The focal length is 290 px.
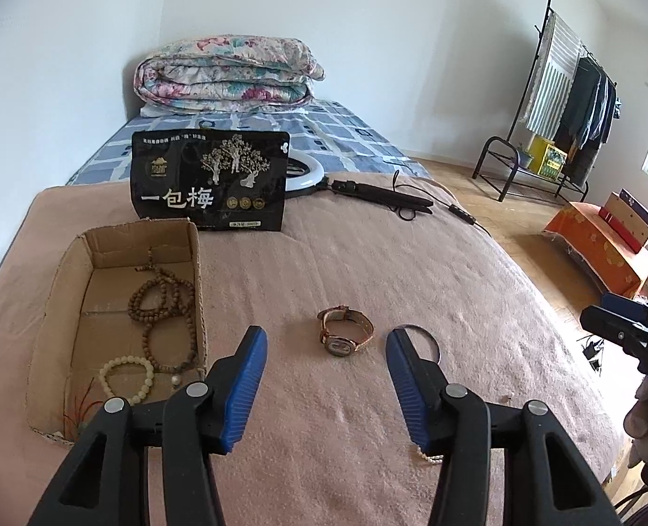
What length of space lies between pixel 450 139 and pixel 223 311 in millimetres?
2141

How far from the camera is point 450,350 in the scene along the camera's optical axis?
12.85 inches

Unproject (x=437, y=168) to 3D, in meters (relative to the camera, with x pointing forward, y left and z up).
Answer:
(1.868, -0.797, 0.665)

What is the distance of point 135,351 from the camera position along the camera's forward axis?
245 millimetres

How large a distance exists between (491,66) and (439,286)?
6.877 feet

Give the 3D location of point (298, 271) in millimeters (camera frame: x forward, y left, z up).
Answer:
(387, 33, -11)

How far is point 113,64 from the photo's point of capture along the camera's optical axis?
0.609m

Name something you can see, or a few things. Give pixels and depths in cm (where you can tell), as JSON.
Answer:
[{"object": "box", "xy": [64, 293]}, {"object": "bangle", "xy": [423, 340]}, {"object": "pale bracelet", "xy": [128, 380]}, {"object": "watch", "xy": [345, 335], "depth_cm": 32.2}]

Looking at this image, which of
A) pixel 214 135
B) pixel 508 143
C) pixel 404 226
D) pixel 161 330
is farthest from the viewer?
pixel 508 143

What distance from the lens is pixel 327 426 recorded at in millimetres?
239

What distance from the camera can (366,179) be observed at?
641 millimetres

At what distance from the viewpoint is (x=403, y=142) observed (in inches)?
72.52

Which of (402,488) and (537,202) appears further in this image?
(537,202)

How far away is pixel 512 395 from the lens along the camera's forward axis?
11.09 inches

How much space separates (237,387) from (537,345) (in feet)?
1.518

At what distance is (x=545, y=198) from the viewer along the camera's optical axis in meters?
2.100

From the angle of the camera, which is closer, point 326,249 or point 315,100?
point 326,249

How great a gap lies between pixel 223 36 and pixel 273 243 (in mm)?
970
